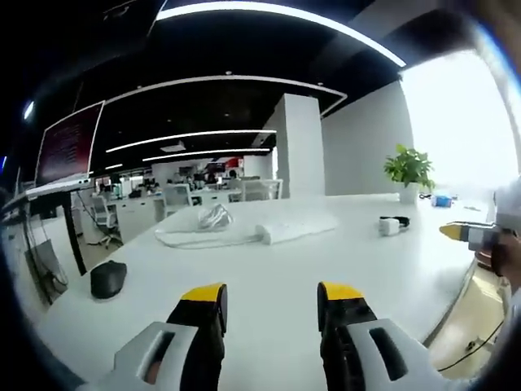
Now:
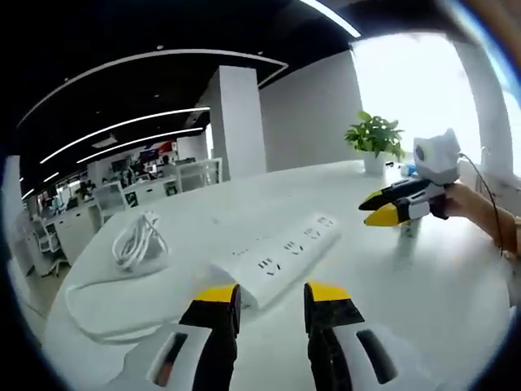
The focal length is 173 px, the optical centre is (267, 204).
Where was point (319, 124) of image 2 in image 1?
[375, 155]
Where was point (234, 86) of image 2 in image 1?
[298, 113]
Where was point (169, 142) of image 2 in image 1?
[236, 159]
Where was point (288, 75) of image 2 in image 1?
[348, 105]
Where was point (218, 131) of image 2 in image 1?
[283, 154]
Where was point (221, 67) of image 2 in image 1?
[285, 94]
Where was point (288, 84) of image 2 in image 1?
[348, 114]
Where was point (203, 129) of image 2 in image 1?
[269, 150]
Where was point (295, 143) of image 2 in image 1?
[352, 173]
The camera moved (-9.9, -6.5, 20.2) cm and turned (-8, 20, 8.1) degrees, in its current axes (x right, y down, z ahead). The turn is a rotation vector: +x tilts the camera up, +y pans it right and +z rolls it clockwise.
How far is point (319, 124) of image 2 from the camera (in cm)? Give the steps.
Match in image 1: (375, 155)
Lens distortion: too large to triangulate
Estimated depth ≈ 252.9 cm
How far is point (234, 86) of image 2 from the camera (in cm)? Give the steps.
Match in image 1: (298, 113)
Lens distortion: too large to triangulate
Estimated depth ≈ 241.1 cm
